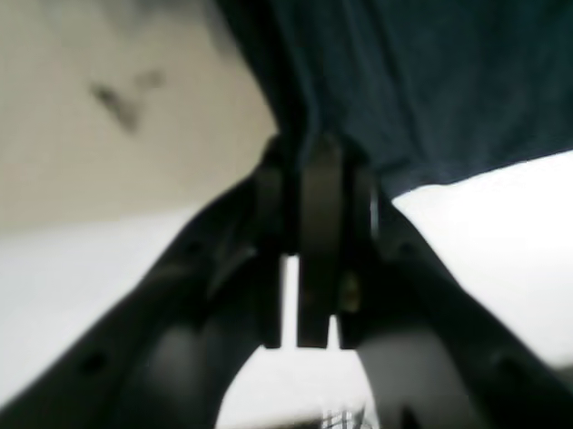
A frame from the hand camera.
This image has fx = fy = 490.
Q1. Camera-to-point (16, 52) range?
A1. 12.1 cm

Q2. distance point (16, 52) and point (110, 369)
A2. 9.4 cm

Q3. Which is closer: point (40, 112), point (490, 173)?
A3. point (40, 112)

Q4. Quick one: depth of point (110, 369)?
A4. 6.2 cm

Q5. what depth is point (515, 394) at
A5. 5.8 cm

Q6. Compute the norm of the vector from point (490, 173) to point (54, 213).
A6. 12.9 cm

